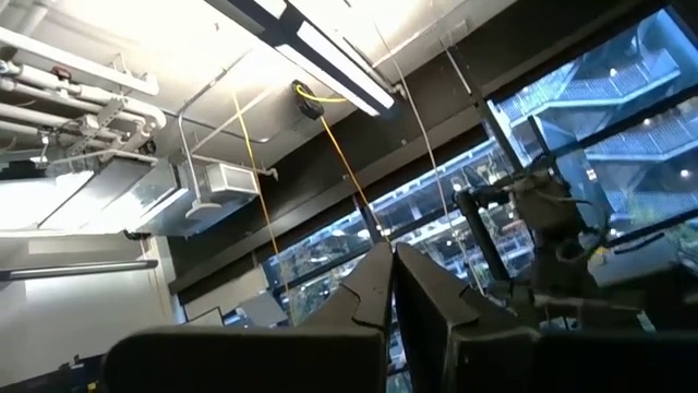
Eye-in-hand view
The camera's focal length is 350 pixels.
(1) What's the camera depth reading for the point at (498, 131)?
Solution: It's 8.7 feet away.
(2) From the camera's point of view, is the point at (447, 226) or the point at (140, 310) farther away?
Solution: The point at (140, 310) is more distant.
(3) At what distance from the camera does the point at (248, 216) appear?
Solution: It's about 12.3 feet away.
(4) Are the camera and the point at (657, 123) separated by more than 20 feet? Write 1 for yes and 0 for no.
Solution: 0
